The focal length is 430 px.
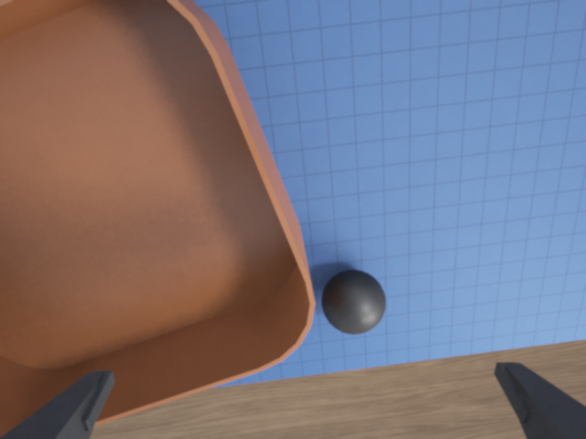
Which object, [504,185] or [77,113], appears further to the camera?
[504,185]

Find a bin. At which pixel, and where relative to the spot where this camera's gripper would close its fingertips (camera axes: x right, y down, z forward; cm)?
(136,209), offset (-9.4, -4.9, 12.9)

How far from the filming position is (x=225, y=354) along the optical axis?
24.8 centimetres

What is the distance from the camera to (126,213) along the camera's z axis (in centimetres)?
25.3

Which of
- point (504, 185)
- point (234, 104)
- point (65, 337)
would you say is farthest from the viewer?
point (65, 337)

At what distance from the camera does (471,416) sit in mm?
1592

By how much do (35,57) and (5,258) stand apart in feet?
0.40

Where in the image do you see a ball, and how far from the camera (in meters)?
(353, 302), 0.249 meters

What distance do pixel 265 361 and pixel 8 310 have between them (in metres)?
0.17

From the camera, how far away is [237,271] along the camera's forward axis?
0.27 meters

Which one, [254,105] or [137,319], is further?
[137,319]

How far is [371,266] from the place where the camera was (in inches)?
11.12

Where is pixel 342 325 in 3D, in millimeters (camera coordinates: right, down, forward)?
(29, 62, 254)

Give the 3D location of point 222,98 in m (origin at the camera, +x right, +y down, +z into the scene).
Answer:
(-0.037, -0.065, 0.230)

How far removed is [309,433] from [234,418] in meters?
0.28

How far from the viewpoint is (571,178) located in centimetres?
26.6

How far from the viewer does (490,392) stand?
1548 millimetres

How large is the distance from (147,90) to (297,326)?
0.484 feet

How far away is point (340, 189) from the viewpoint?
259mm
